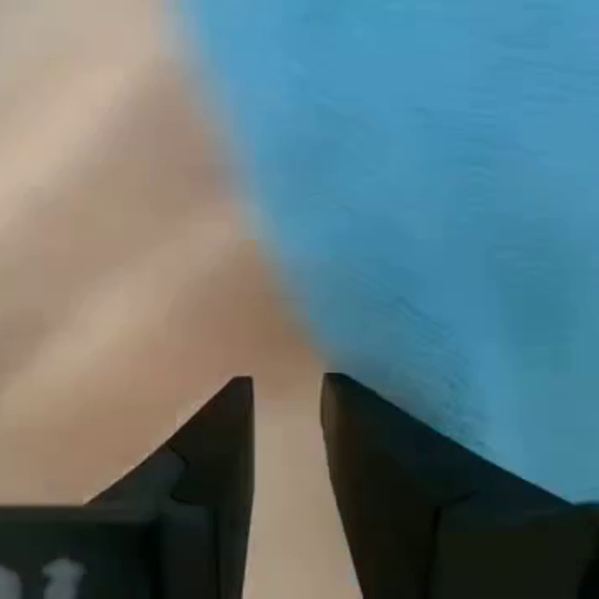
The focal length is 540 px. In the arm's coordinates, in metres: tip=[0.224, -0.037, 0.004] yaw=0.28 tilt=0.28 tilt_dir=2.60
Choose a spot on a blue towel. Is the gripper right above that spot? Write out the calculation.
Blue towel: at (498, 150)
Spot straight below the gripper: (291, 378)
Error right in the picture ≈ 0.040 m
Error up in the picture ≈ 0.050 m
Picture right, in the arm's axes = (cos(yaw), sin(yaw)) = (cos(0.28), sin(0.28)) = (0.961, 0.276)
Picture up, in the arm's axes = (-sin(yaw), cos(yaw)) = (-0.276, 0.961)
Move = error right · picture right + error up · picture up = 0.040 · (0.961, 0.276) + 0.050 · (-0.276, 0.961) = (0.025, 0.059) m
Goal = tip + move = (0.224, -0.037) + (0.025, 0.059) = (0.249, 0.022) m
Length of the move = √(0.025² + 0.059²) = 0.064 m
Lined up (within 0.02 m)? 0.064 ≥ 0.02, so no
